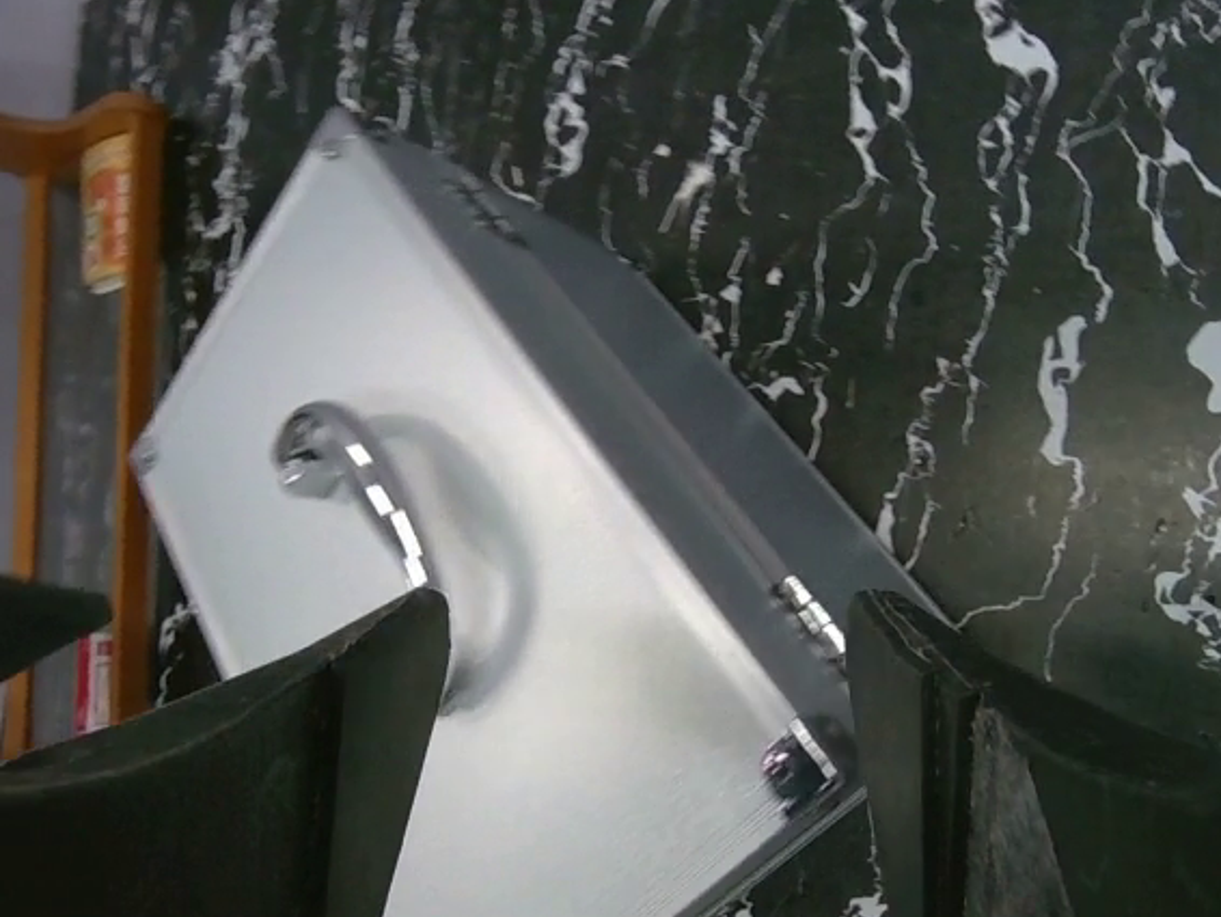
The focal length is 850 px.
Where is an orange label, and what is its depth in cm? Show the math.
Location: (108, 165)
Opposite edges: (105, 141), (105, 292)
Size in pixels = 292 - 141 = 151 px
True size: about 11.3 cm
Depth = focal length * true size / size in pixels = 850 * 11.3 / 151 = 63.6 cm
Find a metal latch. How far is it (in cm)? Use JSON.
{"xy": [816, 624], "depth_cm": 20.4}
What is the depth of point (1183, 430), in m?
0.277
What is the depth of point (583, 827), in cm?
19.9
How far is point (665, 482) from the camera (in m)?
0.213
